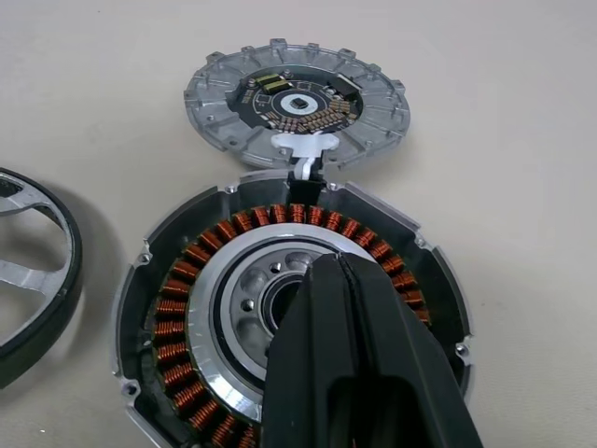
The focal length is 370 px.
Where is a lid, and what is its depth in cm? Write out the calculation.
Pixel: (254, 98)
Endpoints: (184, 95), (408, 114)
Apparent span = sqrt((408 - 184)^2 + (114 - 95)^2) = 225 px
Real span ≈ 9.0 cm
Distance = focal length * real span / apparent span = 370 * 9.0 / 225 = 14.8 cm
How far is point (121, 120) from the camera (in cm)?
16.4
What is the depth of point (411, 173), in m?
0.165
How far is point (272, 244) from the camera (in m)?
0.111
